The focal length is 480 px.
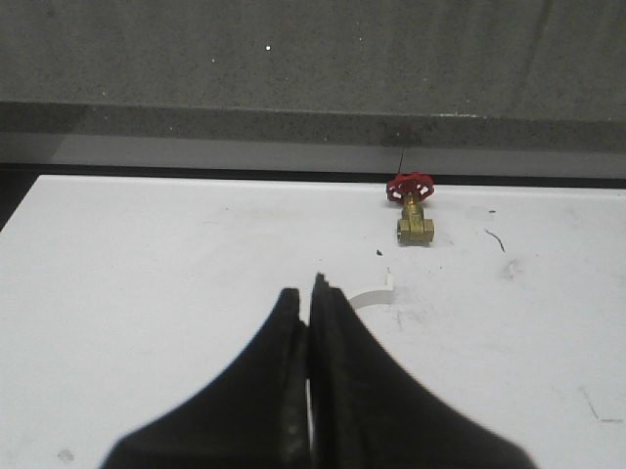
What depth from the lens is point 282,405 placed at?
68 mm

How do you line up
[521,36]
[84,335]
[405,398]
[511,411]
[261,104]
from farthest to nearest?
[521,36] > [261,104] > [84,335] > [511,411] > [405,398]

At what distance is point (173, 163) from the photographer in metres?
0.568

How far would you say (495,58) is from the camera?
60.1 cm

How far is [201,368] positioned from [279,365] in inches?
13.15

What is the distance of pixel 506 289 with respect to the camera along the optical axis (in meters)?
0.455

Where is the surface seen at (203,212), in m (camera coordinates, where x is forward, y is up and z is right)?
(0.526, 0.000, -0.120)

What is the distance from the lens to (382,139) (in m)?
0.532

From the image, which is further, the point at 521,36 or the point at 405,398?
the point at 521,36

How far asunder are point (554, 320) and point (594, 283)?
68 millimetres

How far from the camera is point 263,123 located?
520 mm

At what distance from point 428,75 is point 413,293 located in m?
0.268

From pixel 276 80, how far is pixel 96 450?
40.0 cm

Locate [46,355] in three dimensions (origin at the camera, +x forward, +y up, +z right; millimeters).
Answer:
(395, -117, -219)

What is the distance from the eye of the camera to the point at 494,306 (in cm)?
44.0

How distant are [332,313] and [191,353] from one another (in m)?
0.326

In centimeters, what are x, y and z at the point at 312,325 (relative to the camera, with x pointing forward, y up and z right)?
(12.4, -2.9, 0.0)

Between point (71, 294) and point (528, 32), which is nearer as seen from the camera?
point (71, 294)

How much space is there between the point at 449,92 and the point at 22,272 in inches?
18.70

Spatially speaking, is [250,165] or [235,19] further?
[235,19]

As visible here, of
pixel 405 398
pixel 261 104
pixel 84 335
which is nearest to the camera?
pixel 405 398

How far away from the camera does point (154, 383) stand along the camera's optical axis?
1.246 ft

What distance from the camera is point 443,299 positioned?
1.461ft
